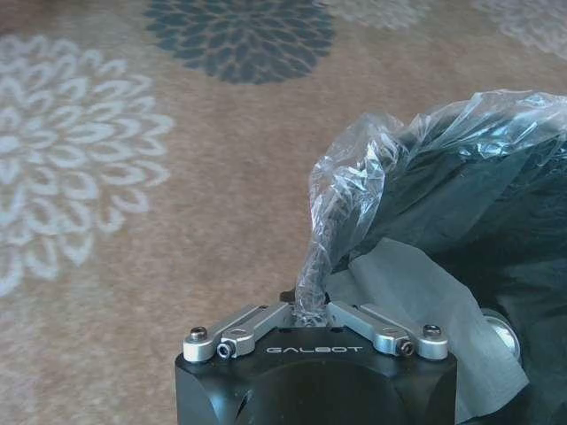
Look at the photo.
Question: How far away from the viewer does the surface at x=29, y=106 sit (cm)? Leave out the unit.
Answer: 52.4

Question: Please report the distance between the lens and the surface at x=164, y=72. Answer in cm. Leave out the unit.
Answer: 59.9

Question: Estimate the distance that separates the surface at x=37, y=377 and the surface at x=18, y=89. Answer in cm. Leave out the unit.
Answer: 42.9

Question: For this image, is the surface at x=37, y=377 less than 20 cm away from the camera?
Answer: nope

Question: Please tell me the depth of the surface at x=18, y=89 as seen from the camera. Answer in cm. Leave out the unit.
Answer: 53.4

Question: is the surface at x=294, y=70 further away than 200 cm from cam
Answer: nope

